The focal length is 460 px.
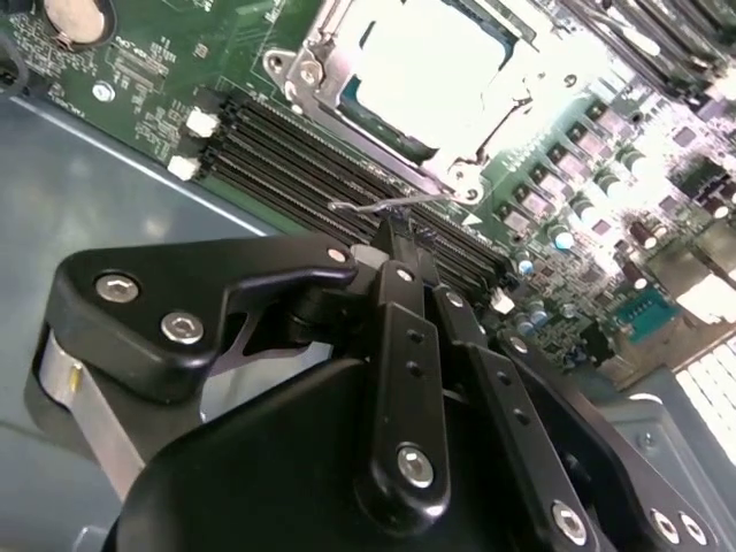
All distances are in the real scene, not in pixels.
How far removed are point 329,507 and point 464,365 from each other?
1.83 inches

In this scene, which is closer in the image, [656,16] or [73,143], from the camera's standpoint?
[656,16]

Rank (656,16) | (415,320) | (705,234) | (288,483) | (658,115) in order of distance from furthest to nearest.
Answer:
(705,234) → (658,115) → (656,16) → (415,320) → (288,483)

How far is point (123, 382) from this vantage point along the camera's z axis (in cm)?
6.9

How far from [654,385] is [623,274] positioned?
5.3 centimetres

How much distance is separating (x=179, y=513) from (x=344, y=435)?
2.7cm

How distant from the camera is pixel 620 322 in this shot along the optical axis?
0.230m

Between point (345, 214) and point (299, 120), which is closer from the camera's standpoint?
point (299, 120)

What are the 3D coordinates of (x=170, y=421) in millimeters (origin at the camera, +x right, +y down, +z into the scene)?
(-30, 22, 69)

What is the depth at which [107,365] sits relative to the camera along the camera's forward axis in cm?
6.9

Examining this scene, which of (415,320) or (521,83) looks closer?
(415,320)

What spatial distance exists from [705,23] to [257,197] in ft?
0.577

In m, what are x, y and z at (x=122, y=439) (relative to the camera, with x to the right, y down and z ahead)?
(-0.035, 0.024, 0.065)

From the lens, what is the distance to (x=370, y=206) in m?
0.198

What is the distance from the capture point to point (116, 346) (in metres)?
0.067

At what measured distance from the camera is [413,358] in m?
0.085

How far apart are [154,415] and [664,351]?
0.727 feet

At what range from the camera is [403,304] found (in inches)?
4.15

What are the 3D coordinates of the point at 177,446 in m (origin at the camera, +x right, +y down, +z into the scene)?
(-0.024, 0.022, 0.059)

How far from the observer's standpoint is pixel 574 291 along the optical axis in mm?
223

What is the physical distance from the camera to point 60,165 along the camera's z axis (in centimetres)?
18.4

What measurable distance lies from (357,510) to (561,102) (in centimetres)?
16.6

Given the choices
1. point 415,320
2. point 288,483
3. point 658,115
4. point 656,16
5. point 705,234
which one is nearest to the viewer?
point 288,483
